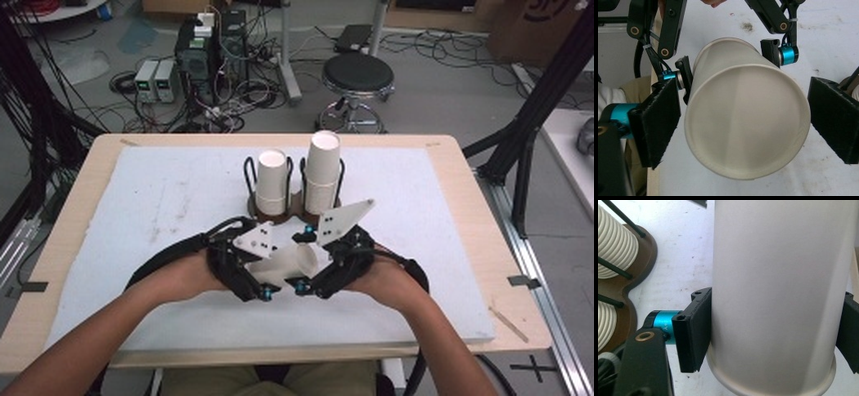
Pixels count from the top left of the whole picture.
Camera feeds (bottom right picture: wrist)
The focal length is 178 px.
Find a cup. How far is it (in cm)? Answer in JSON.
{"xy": [777, 289], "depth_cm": 6.7}
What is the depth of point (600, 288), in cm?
22.5
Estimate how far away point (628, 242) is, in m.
0.22
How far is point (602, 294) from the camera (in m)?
0.22
